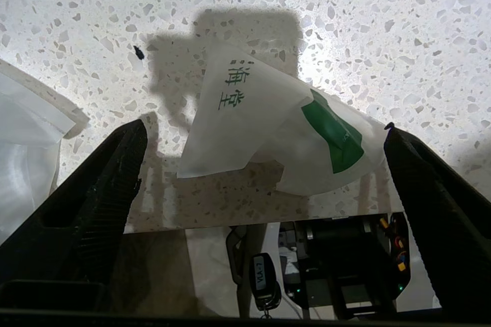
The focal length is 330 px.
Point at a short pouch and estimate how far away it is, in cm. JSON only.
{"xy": [269, 132], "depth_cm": 10.9}
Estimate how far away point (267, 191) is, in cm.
15.7
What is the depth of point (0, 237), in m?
0.140
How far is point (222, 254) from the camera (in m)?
1.155
